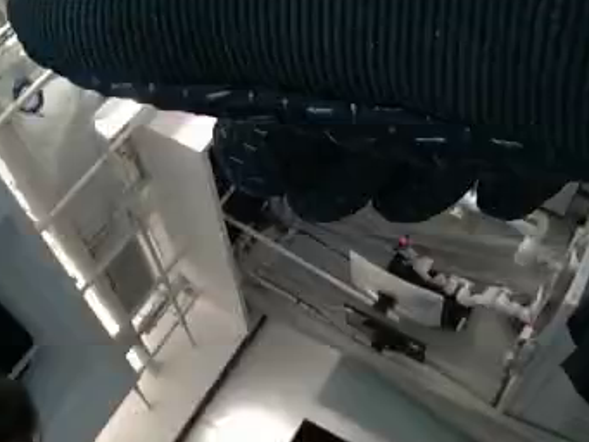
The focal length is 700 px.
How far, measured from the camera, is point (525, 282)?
437.9cm

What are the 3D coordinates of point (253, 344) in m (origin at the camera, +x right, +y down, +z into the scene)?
(-0.288, 0.871, 4.840)

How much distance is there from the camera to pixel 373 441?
4.376m

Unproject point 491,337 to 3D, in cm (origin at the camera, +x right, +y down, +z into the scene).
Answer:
(133.7, 79.1, 459.8)

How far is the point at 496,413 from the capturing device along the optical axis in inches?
161.73

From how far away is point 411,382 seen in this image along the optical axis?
14.193ft

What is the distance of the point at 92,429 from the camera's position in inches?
136.56

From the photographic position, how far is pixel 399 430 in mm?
4393

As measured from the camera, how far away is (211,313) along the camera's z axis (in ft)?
16.268

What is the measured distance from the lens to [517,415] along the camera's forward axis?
4.083 meters

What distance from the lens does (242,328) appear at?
485.9 centimetres
